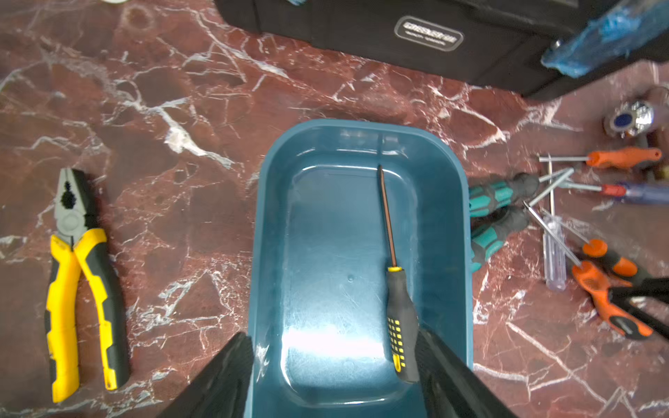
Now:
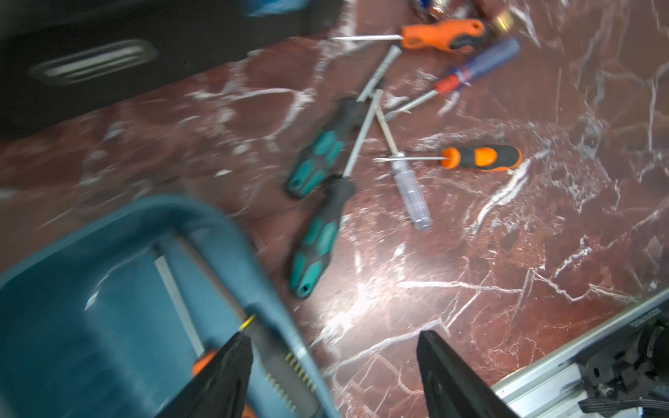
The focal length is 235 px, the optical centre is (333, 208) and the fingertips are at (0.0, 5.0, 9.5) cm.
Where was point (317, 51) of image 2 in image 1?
[525, 111]
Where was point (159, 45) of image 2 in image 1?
[461, 45]
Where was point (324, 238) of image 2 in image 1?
[491, 249]
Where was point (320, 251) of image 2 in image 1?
[486, 257]
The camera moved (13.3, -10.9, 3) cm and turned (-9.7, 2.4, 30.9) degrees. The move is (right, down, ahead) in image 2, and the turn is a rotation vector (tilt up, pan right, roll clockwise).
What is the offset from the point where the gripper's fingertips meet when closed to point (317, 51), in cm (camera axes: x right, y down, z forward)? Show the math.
Match in image 1: (525, 111)
Lens distortion: small
With the camera's turn undone = (525, 111) rotated by (9.7, -2.4, -30.9) degrees = (438, -29)
Parallax in x = 438 - 317 = 121 px
Pixels from centre = 438 - 333 = 105 px
Depth = (focal length * move right - pixels from centre * move ahead) / parallax = (235 * 13.3 - 105 * 3) / 121 = (3125.5 - 315) / 121 = 2810.5 / 121 = 23.2 cm
Right of the camera ≈ -1.6 cm
Down from the camera ≈ -14.6 cm
Offset = (right, down, depth) - fingertips = (-1.6, -14.6, 23.2) - (0.0, 5.0, 9.5) = (-1.6, -19.6, 13.7) cm
Between the fingers? no
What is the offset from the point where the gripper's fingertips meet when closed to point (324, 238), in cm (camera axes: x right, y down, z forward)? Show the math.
Match in image 1: (491, 249)
Lens distortion: small
With the camera's turn undone = (491, 249) rotated by (9.7, -2.4, -30.9) degrees = (468, 127)
Parallax in x = 468 - 324 = 144 px
Pixels from centre = 468 - 333 = 135 px
Depth = (focal length * move right - pixels from centre * move ahead) / parallax = (235 * 13.3 - 135 * 3) / 144 = (3125.5 - 405) / 144 = 2720.5 / 144 = 18.9 cm
Right of the camera = (x - centre x) * depth / focal length = (324 - 333) * 18.9 / 235 = -0.7 cm
Down from the camera = (y - centre y) * depth / focal length = (238 - 208) * 18.9 / 235 = 2.4 cm
Offset = (right, down, depth) - fingertips = (-0.7, 2.4, 18.9) - (0.0, 5.0, 9.5) = (-0.7, -2.6, 9.4) cm
Between the fingers? no
